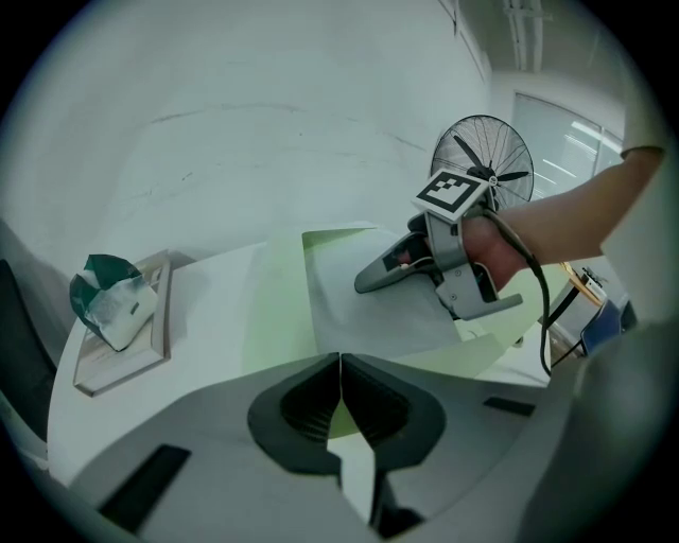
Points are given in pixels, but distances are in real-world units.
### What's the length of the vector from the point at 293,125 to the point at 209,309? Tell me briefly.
~44 cm

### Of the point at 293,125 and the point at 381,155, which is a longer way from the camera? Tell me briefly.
Farther: the point at 381,155

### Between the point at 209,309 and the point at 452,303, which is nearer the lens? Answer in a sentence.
Pretty sure it's the point at 452,303.

